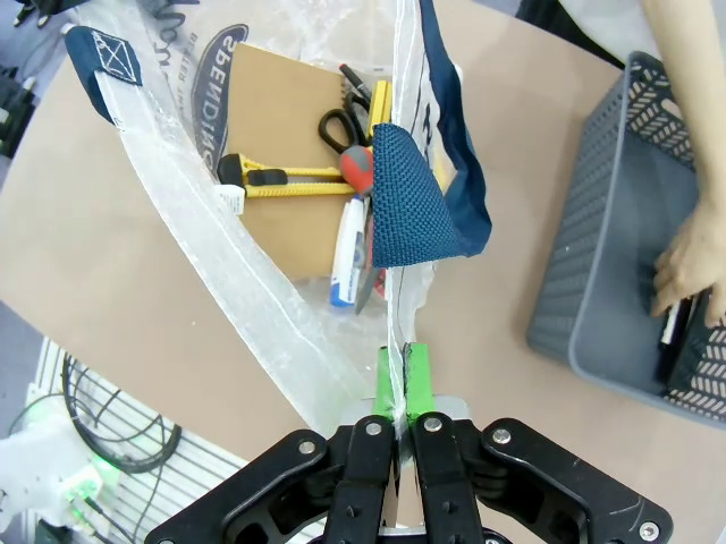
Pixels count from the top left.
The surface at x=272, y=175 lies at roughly 12 inches from the camera.
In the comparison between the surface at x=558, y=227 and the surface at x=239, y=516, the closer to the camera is the surface at x=239, y=516.
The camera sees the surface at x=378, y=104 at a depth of 14 inches.
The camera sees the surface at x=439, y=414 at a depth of 4 inches.
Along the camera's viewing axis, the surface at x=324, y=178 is 14 inches out.
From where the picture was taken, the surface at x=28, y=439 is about 18 inches away.
